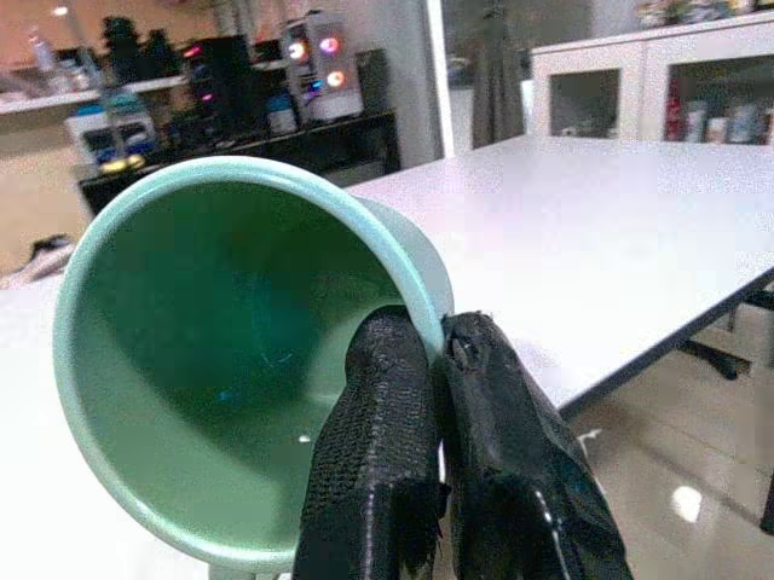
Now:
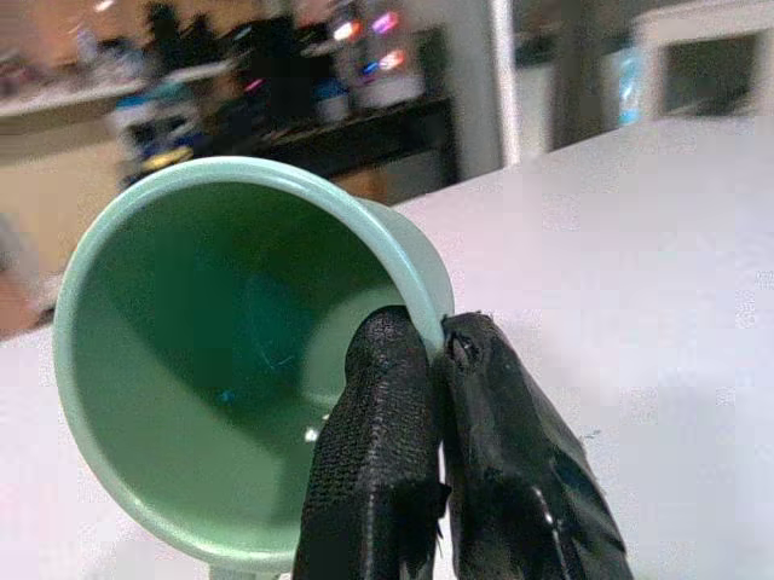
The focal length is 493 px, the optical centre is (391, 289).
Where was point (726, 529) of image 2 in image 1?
hidden
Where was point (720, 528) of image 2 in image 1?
hidden
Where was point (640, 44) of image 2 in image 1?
[537, 72]
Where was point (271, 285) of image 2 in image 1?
moved
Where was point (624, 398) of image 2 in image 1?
hidden
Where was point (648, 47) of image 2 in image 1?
[542, 76]
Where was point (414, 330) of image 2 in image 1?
on the gripper
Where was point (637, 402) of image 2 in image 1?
hidden
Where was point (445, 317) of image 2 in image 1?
on the gripper
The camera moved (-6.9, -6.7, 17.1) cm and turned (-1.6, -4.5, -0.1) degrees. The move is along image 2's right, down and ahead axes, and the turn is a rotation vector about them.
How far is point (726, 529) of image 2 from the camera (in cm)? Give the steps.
Same point in image 1: hidden, so can't triangulate
Estimated depth ≈ 20.7 cm
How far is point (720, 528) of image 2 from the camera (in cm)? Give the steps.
Same point in image 1: hidden, so can't triangulate
Estimated depth ≈ 20.8 cm
